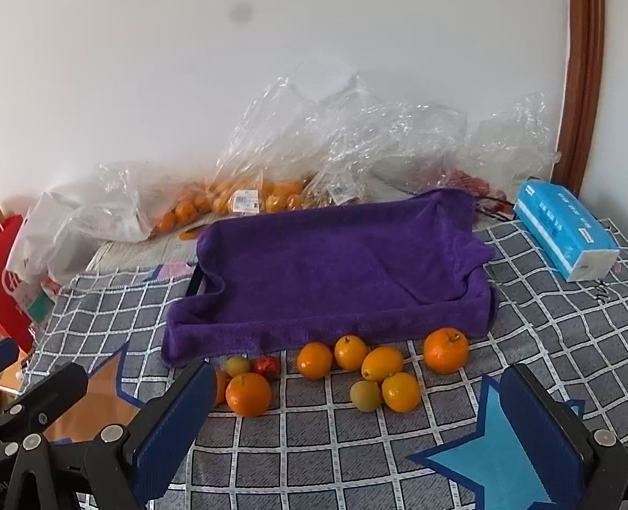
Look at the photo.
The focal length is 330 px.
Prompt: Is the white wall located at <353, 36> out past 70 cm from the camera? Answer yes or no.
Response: no

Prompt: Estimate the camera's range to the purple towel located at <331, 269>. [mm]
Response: about 409 mm

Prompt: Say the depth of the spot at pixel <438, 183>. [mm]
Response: about 471 mm

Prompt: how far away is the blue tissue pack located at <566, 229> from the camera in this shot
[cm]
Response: about 31.7 cm

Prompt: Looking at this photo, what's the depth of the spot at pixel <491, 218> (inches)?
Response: about 17.6 in

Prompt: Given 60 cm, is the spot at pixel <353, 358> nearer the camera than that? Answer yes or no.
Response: yes

